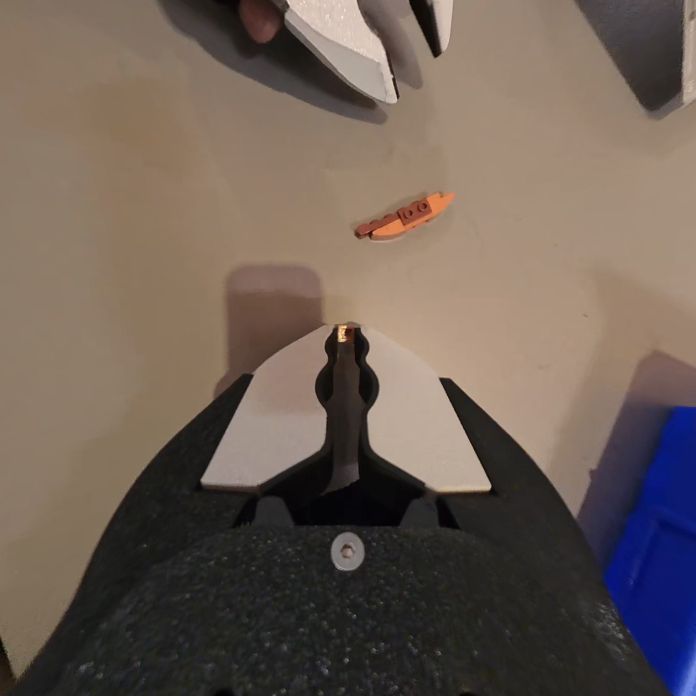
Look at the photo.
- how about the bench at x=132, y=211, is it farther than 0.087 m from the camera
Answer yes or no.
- Yes
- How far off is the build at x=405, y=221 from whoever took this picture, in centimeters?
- About 14.6 cm.
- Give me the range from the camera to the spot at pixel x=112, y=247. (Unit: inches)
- It's 5.8 in away.
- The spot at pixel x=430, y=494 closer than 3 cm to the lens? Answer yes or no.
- No
